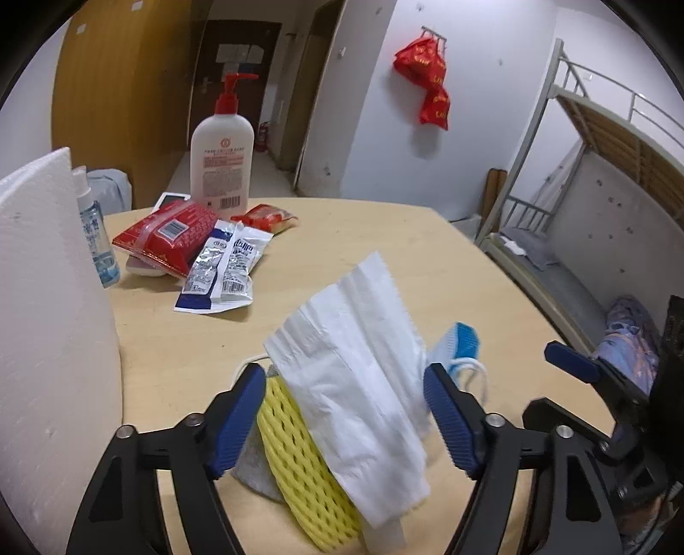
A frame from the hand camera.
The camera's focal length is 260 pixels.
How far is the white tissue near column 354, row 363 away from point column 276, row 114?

367.2 centimeters.

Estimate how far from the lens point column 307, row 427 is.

12.2 centimeters.

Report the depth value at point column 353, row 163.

144.9 centimeters.

